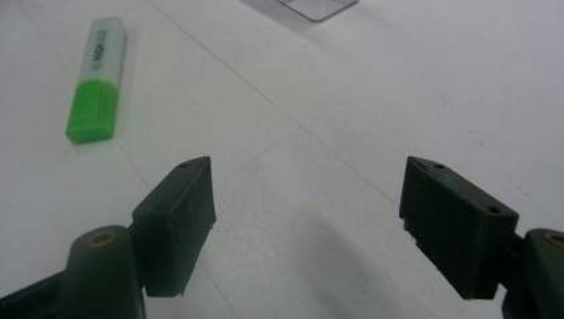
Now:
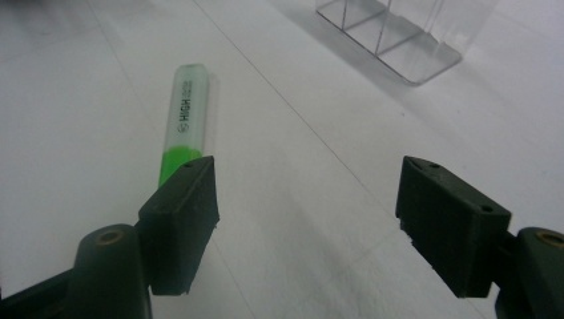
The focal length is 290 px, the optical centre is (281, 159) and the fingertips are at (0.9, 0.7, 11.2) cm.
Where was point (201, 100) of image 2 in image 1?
[117, 46]
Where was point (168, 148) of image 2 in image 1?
[80, 84]
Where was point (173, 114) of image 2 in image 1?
[87, 57]
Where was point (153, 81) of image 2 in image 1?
[71, 39]
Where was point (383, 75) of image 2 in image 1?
[290, 17]
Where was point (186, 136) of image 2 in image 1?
[99, 73]
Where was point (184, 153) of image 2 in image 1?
[96, 86]
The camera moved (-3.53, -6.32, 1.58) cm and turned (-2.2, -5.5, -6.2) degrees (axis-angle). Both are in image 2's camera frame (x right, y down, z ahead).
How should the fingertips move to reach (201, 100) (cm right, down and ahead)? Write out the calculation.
Match in image 1: (117, 46)
Lens distortion: small
With the camera's turn undone = (117, 46) rotated by (2.2, 5.5, 6.2) degrees = (163, 23)
Shift in y = 23 - 100 = -77 px
Pixels from centre = 23 - 159 = -136 px
Depth = (focal length * move down - pixels from centre * move ahead) / shift = (290 * (-6.32) - (-136) * 1.58) / (-77) = (-1832.8 - (-214.88)) / (-77) = -1617.92 / (-77) = 21.0 cm
Right of the camera = (x - centre x) * depth / focal length = (201 - 281) * 21.0 / 290 = -5.8 cm
Down from the camera = (y - centre y) * depth / focal length = (100 - 159) * 21.0 / 290 = -4.3 cm
Offset = (right, down, depth) - fingertips = (-5.8, -4.3, 21.0) - (0.9, 0.7, 11.2) = (-6.7, -5.0, 9.8) cm
Between the fingers? no
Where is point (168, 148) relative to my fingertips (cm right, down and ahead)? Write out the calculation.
Match in image 1: (80, 84)
Lens distortion: small
With the camera's turn undone = (80, 84) rotated by (2.2, 5.5, 6.2) degrees = (126, 58)
Shift in y = 58 - 148 = -90 px
Pixels from centre = 58 - 159 = -101 px
Depth = (focal length * move down - pixels from centre * move ahead) / shift = (290 * (-6.32) - (-101) * 1.58) / (-90) = (-1832.8 - (-159.58)) / (-90) = -1673.22 / (-90) = 18.6 cm
Right of the camera = (x - centre x) * depth / focal length = (168 - 281) * 18.6 / 290 = -7.2 cm
Down from the camera = (y - centre y) * depth / focal length = (148 - 159) * 18.6 / 290 = -0.7 cm
Offset = (right, down, depth) - fingertips = (-7.2, -0.7, 18.6) - (0.9, 0.7, 11.2) = (-8.1, -1.4, 7.4) cm
Between the fingers? no
